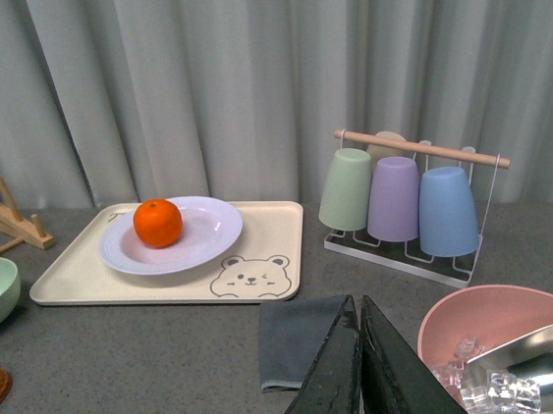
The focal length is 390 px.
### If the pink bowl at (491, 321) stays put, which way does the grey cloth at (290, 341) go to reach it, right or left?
right

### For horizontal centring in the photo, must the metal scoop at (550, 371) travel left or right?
left

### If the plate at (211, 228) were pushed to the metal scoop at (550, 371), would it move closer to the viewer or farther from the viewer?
closer

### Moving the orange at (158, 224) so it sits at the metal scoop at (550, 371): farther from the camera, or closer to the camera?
closer

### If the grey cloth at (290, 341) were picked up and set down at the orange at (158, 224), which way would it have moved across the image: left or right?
left

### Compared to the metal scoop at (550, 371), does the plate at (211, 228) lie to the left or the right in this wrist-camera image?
left

